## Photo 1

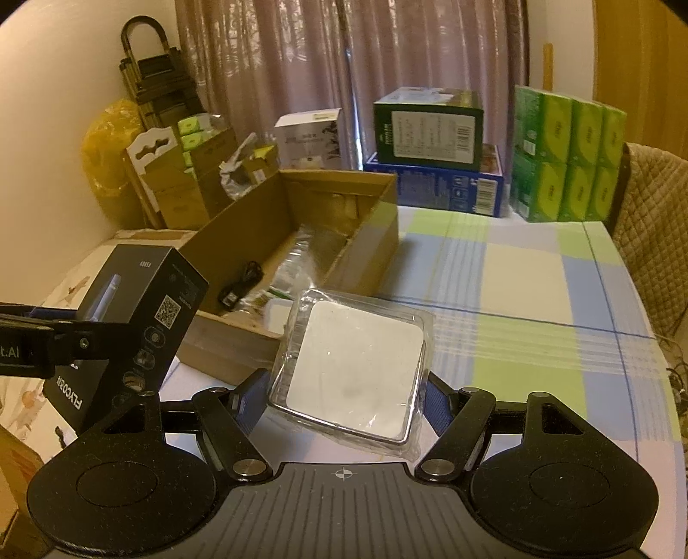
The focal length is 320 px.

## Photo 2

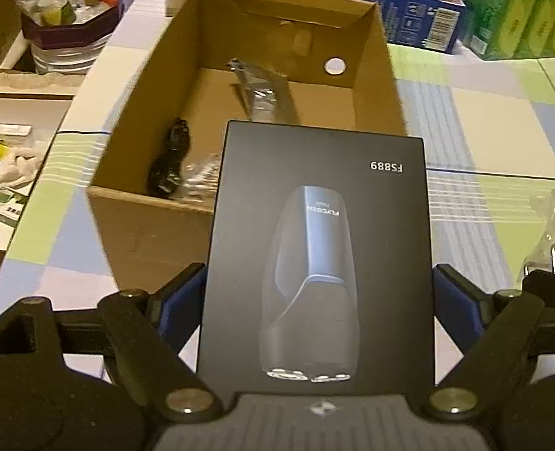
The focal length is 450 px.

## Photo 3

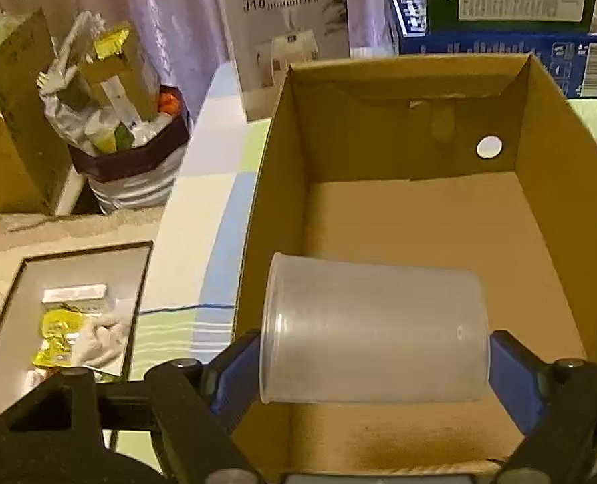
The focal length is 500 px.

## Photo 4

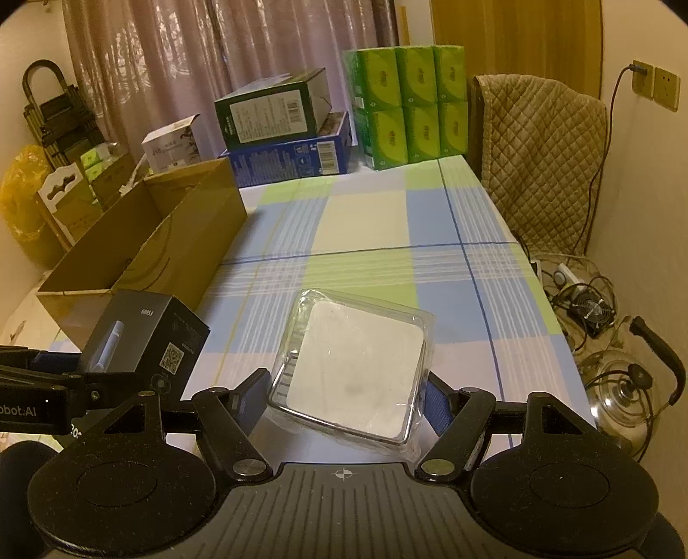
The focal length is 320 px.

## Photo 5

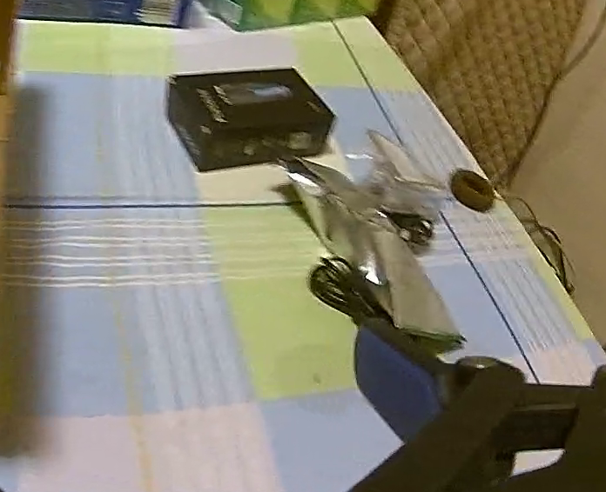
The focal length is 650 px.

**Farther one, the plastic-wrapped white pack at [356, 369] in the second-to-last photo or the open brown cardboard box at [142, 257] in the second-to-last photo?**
the open brown cardboard box

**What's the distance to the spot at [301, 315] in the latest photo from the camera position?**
455 millimeters

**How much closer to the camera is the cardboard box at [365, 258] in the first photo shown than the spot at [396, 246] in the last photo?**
69 millimeters

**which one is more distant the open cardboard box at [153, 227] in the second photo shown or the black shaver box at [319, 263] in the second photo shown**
the open cardboard box

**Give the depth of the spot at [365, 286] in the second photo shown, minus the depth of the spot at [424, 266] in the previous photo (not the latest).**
-274 millimeters

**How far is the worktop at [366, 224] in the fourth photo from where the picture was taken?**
508 millimeters

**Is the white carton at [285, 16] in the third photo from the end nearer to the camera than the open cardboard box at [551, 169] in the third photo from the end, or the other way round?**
the open cardboard box

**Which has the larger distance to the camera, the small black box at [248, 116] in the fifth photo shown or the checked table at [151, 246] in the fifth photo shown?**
the small black box

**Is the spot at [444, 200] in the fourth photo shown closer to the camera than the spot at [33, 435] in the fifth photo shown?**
nope

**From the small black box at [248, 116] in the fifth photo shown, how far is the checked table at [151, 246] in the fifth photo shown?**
143 millimeters

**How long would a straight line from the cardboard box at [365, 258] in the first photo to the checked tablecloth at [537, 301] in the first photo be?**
262 millimeters

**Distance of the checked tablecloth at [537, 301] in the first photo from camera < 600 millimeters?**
yep

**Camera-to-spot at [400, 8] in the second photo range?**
602 millimeters

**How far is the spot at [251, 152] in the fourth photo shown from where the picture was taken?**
623 millimeters

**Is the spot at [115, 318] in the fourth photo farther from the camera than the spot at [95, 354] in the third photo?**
nope

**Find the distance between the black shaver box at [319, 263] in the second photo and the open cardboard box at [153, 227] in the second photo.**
160 millimeters

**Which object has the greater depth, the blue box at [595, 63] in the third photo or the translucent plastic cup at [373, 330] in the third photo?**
the blue box

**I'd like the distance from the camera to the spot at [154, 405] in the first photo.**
75 millimeters

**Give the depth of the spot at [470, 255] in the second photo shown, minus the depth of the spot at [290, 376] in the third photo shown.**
286 millimeters

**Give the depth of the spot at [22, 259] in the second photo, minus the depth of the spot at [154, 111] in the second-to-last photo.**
-1018 millimeters

